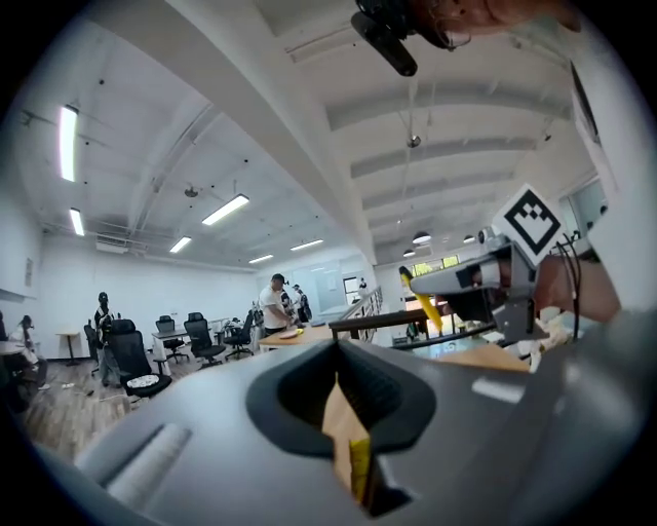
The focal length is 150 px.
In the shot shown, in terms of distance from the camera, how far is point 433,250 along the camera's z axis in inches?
224.44

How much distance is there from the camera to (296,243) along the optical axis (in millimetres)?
6272

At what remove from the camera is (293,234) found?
5878mm

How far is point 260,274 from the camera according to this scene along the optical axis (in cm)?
623.6

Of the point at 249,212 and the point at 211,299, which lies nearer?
the point at 249,212

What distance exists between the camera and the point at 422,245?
585.7 centimetres

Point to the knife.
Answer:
[425,307]

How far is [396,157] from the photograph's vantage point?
2931mm

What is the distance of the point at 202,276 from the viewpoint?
450.2cm

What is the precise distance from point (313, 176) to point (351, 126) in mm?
1894

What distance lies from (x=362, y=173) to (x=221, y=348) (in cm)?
461.3

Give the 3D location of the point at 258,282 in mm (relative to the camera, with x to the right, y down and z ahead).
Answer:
(-3195, 825, 6271)

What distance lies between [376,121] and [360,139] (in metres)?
0.45

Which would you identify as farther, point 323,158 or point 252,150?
point 252,150

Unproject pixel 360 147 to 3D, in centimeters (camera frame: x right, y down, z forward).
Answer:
(55.9, -228.4, 262.5)

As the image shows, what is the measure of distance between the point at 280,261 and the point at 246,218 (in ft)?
7.75

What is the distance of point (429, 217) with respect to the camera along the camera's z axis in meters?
5.60

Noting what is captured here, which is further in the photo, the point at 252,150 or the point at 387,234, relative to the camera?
the point at 387,234
